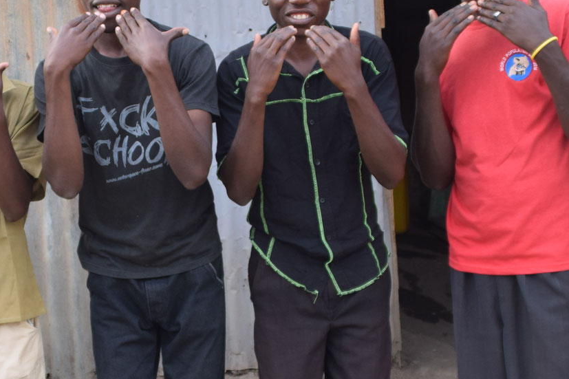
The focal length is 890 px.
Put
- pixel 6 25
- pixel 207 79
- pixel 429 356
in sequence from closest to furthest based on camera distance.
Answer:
pixel 207 79 → pixel 6 25 → pixel 429 356

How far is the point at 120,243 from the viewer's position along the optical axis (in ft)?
8.92

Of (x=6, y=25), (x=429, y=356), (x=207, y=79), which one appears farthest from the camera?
(x=429, y=356)

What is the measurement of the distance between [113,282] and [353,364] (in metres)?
0.78

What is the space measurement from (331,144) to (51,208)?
183cm

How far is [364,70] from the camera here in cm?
276

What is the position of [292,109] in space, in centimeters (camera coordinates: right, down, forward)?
(2, -24, 275)

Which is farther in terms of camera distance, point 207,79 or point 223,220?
point 223,220

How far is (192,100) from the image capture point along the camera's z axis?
2.65m

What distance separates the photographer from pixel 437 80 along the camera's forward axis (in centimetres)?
273

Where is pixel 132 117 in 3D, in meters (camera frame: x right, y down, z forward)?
(-0.46, -0.22, 2.70)

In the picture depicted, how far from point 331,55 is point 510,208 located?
711 mm

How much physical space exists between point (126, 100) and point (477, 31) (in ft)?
3.54

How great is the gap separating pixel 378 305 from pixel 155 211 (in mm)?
741

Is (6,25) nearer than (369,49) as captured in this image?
No

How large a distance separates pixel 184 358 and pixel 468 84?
120cm

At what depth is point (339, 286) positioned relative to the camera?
108 inches

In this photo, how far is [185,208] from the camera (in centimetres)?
276

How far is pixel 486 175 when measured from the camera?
2761mm

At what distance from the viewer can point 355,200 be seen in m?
2.79

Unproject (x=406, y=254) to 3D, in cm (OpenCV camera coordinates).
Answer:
(91, 50, 702)

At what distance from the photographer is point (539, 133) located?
2.73m
